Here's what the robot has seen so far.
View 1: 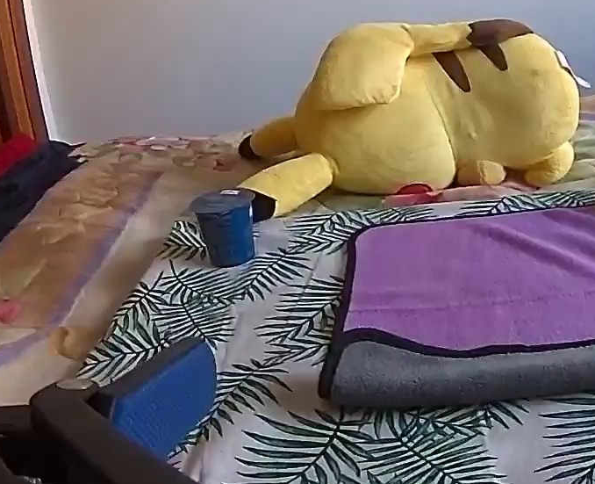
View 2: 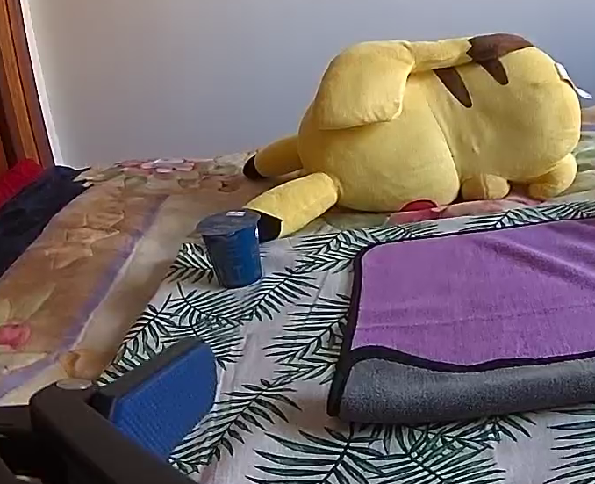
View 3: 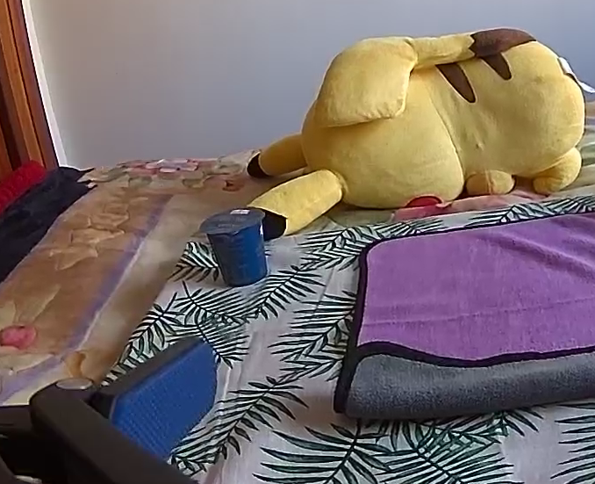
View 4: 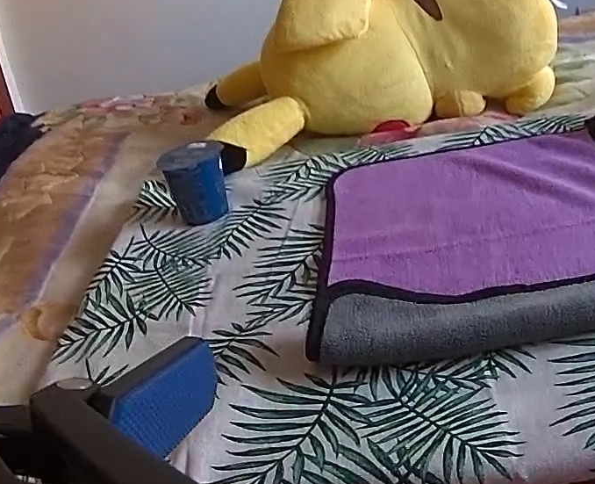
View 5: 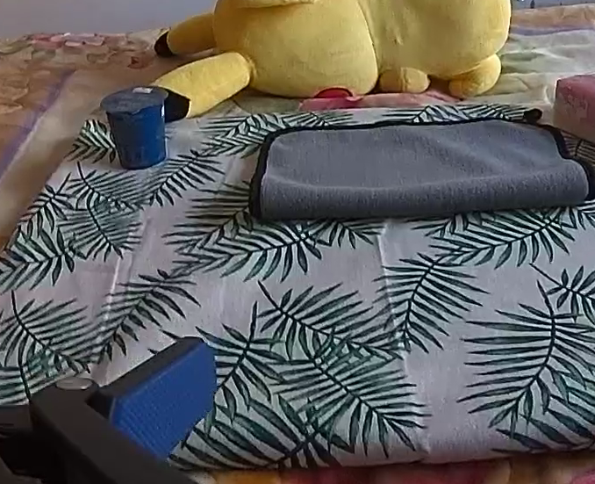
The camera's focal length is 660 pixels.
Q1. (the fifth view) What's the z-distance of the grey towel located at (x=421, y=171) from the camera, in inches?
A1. 23 inches.

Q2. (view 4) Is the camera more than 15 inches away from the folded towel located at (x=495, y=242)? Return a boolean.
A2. True

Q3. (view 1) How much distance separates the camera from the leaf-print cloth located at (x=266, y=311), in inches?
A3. 23 inches.

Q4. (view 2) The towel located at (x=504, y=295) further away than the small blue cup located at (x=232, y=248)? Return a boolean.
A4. False

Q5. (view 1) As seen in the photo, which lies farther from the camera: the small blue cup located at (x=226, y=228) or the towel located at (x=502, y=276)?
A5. The small blue cup.

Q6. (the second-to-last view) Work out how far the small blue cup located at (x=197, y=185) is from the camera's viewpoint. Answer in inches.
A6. 25 inches.

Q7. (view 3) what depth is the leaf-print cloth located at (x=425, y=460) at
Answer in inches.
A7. 16 inches.

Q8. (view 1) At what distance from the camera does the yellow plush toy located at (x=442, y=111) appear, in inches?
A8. 33 inches.

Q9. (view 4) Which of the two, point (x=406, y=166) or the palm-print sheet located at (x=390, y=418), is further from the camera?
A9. Point (x=406, y=166).

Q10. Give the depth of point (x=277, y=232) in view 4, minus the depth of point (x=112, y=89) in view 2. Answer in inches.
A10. -54 inches.

